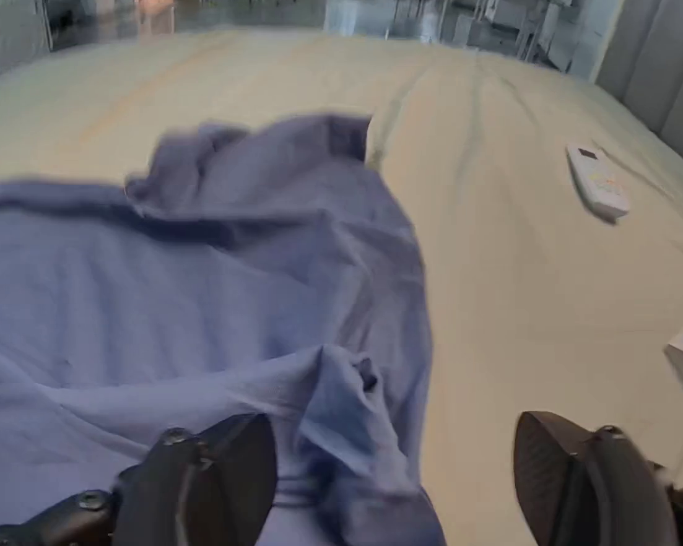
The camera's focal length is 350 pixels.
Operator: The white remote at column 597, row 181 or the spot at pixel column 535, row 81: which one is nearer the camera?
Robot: The white remote at column 597, row 181.
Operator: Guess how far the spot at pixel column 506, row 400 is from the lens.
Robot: 16.2 cm.
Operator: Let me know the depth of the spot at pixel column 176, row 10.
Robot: 427.0 cm.
